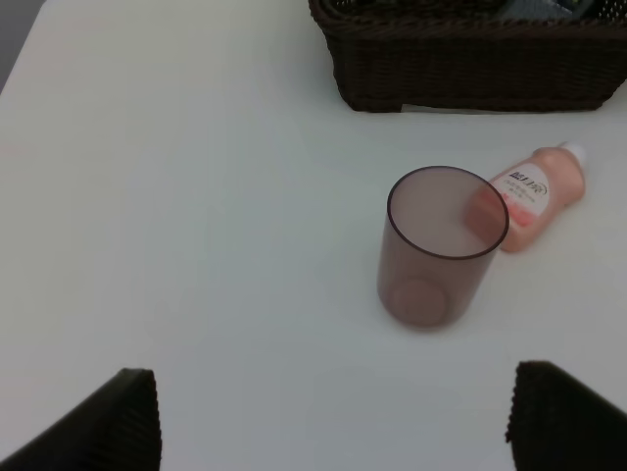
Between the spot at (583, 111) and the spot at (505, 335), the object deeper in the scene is the spot at (583, 111).
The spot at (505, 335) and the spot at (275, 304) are 0.153 m apart.
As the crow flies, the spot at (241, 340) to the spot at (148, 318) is 0.065 m.
